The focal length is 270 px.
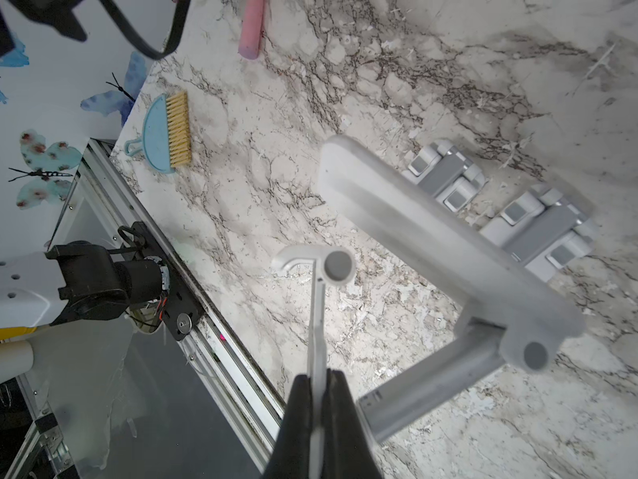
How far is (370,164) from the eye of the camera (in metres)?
0.097

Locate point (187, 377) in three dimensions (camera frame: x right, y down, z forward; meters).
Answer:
(-0.209, 0.203, 0.419)

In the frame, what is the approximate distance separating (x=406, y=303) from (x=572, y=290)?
144mm

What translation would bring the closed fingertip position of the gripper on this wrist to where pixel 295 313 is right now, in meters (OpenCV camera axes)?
(-0.029, 0.040, 0.255)

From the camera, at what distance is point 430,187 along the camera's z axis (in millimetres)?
264

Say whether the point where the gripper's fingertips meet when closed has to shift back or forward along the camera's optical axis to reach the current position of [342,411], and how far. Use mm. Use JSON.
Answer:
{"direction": "back", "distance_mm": 20}

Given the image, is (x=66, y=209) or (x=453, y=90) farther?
(x=66, y=209)

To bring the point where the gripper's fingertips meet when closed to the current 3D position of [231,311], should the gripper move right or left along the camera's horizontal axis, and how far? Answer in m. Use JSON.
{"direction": "left", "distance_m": 0.127}

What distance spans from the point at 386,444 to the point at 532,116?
352mm

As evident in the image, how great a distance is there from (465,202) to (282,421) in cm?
25.7

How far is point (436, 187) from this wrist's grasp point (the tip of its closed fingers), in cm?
22.6

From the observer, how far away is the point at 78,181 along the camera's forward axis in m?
0.523

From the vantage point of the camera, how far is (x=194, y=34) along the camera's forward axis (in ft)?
1.346

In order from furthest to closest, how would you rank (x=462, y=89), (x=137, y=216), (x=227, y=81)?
(x=137, y=216) > (x=227, y=81) > (x=462, y=89)

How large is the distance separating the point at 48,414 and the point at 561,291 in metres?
0.941

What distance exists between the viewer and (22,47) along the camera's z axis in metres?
0.380

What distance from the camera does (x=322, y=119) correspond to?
33.3 centimetres

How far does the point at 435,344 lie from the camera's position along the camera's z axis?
29.0cm

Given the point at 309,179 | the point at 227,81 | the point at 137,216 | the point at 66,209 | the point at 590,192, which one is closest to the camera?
the point at 590,192

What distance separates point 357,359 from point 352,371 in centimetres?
1.6

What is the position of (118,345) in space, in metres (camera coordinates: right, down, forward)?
(-0.371, 0.182, 0.484)

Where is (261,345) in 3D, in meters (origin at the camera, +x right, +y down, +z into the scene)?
(-0.080, 0.137, 0.371)

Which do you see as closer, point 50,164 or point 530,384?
point 530,384

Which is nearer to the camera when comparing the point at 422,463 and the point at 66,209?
the point at 422,463

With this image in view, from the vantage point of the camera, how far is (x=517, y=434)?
0.263 metres

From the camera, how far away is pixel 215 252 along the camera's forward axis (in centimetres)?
39.9

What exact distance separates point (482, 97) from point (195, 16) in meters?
0.427
